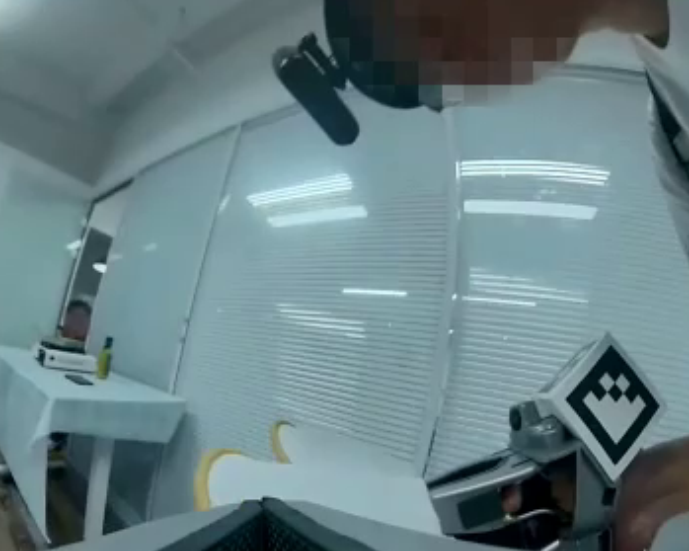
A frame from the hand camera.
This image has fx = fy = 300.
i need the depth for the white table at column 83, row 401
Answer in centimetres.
59.2 cm
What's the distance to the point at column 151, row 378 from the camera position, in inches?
46.2 in
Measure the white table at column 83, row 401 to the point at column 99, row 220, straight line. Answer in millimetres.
2330 mm
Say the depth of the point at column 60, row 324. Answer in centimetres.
183.6 cm
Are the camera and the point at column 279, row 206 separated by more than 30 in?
yes
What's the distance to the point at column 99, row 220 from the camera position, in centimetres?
218.5 cm
